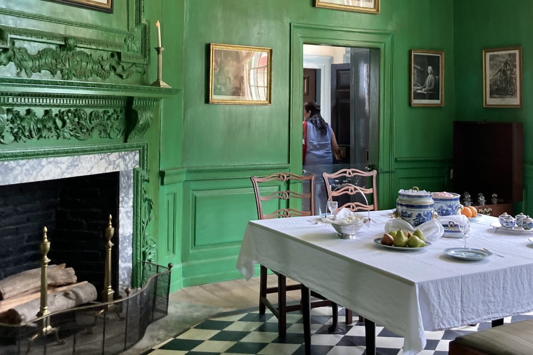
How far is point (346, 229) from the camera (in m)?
3.410
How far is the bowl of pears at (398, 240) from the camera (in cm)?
310.4
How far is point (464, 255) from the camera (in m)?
2.947
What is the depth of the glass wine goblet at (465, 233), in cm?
337.7
